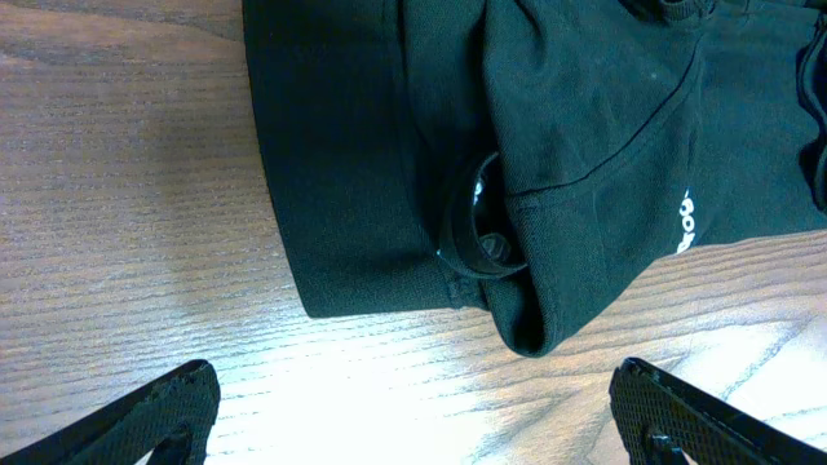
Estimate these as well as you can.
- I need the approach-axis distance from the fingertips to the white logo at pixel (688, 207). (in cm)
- That'd be 13.6 centimeters.
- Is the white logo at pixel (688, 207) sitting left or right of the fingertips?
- I'd say right.
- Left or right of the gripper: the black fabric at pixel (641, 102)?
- It's right for the black fabric at pixel (641, 102).
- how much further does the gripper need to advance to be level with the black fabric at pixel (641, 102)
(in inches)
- Around 6.2 inches to go.
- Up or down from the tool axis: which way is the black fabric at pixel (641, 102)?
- The gripper should go up.
